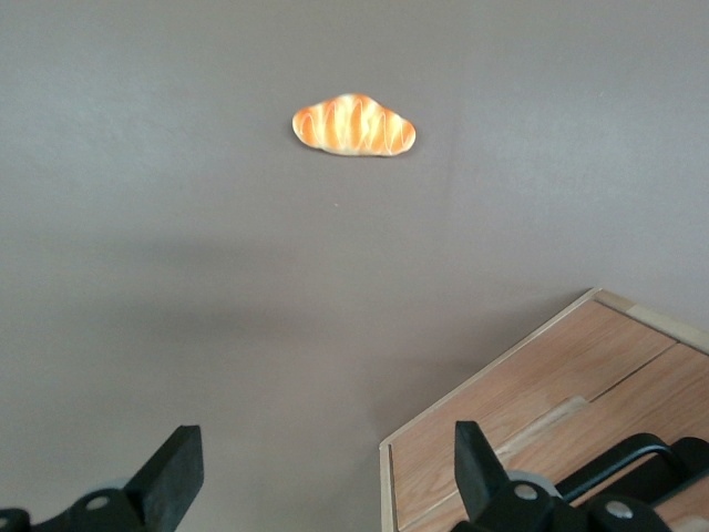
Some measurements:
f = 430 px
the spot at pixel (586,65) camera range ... 473 millimetres
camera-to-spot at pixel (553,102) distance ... 480 millimetres
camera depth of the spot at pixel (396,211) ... 504 millimetres
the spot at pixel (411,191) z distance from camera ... 500 millimetres
